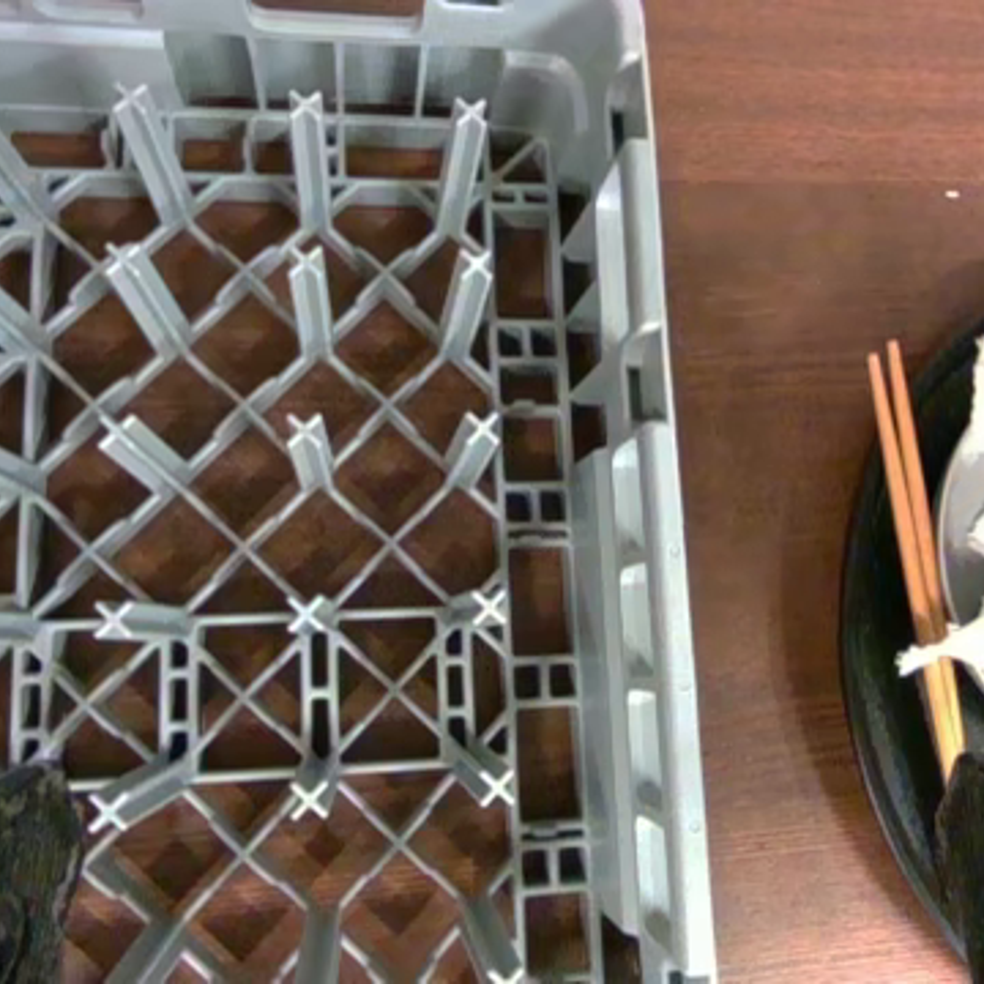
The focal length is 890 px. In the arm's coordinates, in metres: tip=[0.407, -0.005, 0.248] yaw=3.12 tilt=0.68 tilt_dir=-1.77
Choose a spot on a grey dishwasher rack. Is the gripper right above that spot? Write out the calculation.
Grey dishwasher rack: pixel (613, 520)
Where the gripper would land: (418, 716)
Gap right in the picture ≈ 0.062 m
Gap up in the picture ≈ 0.066 m
Picture right, in the arm's axes = (cos(yaw), sin(yaw)) = (cos(3.12), sin(3.12)) = (-1.000, 0.022)
Picture up, in the arm's axes = (-sin(yaw), cos(yaw)) = (-0.022, -1.000)
Move = gap right × picture right + gap up × picture up = 0.062 × (-1.000, 0.022) + 0.066 × (-0.022, -1.000) = (-0.063, -0.065) m
New position = tip + move = (0.407, -0.005) + (-0.063, -0.065) = (0.344, -0.070) m
Length of the move = √((-0.063)² + (-0.065)²) = 0.091 m
Lined up (within 0.02 m)? 0.091 ≥ 0.02, so no
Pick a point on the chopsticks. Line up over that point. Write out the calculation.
Chopsticks: pixel (911, 548)
Where the gripper would land: (418, 716)
Gap right in the picture ≈ 0.197 m
Gap up in the picture ≈ 0.067 m
Picture right, in the arm's axes = (cos(yaw), sin(yaw)) = (cos(3.12), sin(3.12)) = (-1.000, 0.022)
Picture up, in the arm's axes = (-sin(yaw), cos(yaw)) = (-0.022, -1.000)
Move = gap right × picture right + gap up × picture up = 0.197 × (-1.000, 0.022) + 0.067 × (-0.022, -1.000) = (-0.198, -0.063) m
New position = tip + move = (0.407, -0.005) + (-0.198, -0.063) = (0.209, -0.068) m
Length of the move = √((-0.198)² + (-0.063)²) = 0.208 m
Lined up to begin with (within 0.02 m)? 0.208 ≥ 0.02, so no
